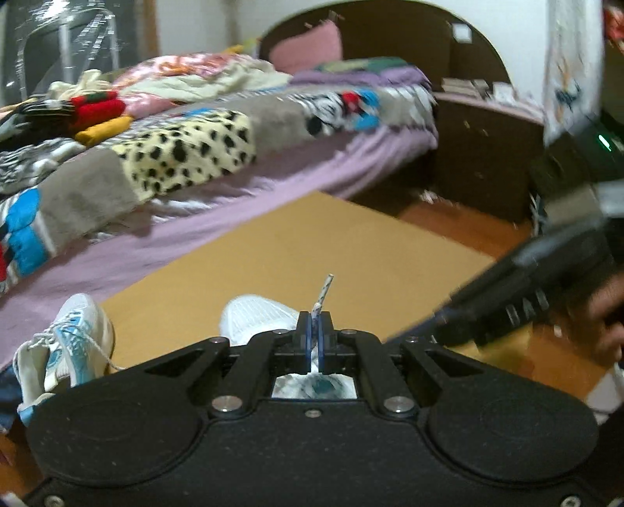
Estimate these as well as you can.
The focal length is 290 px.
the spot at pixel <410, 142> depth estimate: 103 centimeters
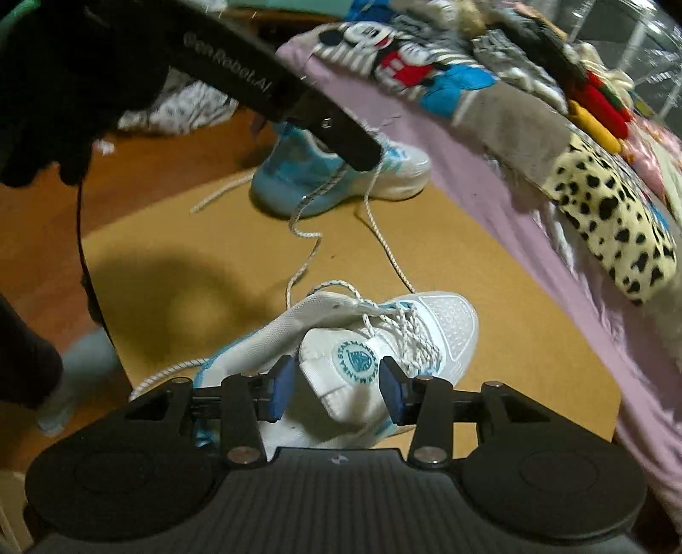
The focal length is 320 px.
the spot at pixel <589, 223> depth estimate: 40 centimeters
